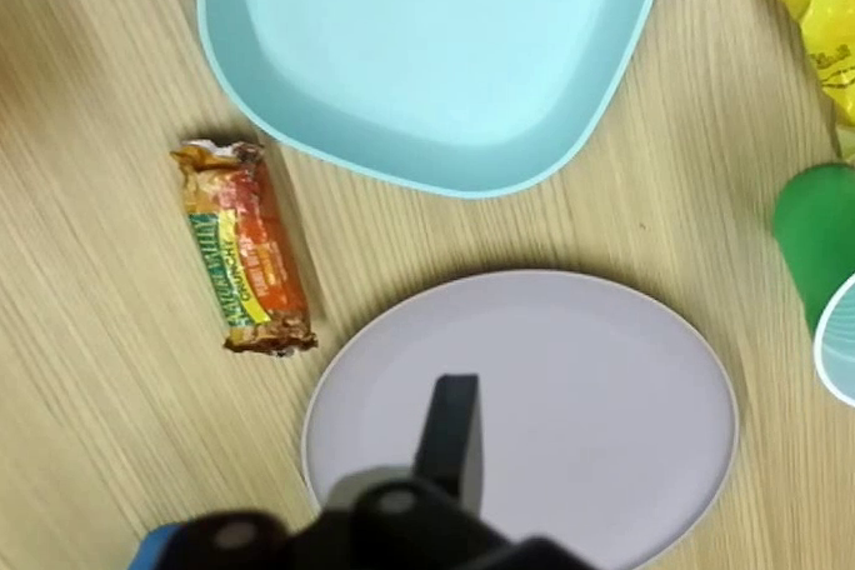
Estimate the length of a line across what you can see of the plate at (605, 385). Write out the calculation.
Real span ≈ 25.6 cm
Opposite edges: (333, 359), (731, 458)
Apparent span = √((731 - 333)² + (458 - 359)²) = 410 px
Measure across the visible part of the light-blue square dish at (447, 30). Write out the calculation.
Real span ≈ 19.3 cm
Opposite edges: (200, 30), (640, 30)
Apparent span = 640 - 200 = 440 px
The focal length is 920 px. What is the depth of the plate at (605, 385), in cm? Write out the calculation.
Distance from the camera = focal length × real span / apparent span = 920 × 25.6 / 410 = 57.4 cm
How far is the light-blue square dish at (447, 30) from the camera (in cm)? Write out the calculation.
Distance from the camera = focal length × real span / apparent span = 920 × 19.3 / 440 = 40.4 cm
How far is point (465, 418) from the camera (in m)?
0.140
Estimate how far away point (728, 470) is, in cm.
57.7
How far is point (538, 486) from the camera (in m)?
0.589
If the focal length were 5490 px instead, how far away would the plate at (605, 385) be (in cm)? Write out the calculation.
Distance from the camera = focal length × real span / apparent span = 5490 × 25.6 / 410 = 342.8 cm
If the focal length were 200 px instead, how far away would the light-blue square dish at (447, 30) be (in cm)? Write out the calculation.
Distance from the camera = focal length × real span / apparent span = 200 × 19.3 / 440 = 8.8 cm
